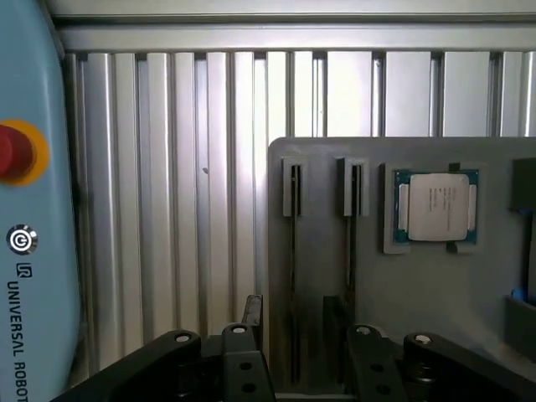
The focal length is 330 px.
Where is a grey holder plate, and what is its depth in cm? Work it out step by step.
Pixel: (432, 289)
Opposite edges: (269, 265), (521, 265)
Apparent size = 521 − 269 = 252 px
Real size ≈ 17.0 cm
Depth = focal length × real size / apparent size = 330 × 17.0 / 252 = 22.3 cm
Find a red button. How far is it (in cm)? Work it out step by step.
Pixel: (15, 146)
Opposite edges: (16, 131), (16, 178)
Apparent size = 178 − 131 = 47 px
Real size ≈ 2.6 cm
Depth = focal length × real size / apparent size = 330 × 2.6 / 47 = 18.3 cm
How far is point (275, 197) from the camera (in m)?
0.222
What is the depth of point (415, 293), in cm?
22.2
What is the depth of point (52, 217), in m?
0.187
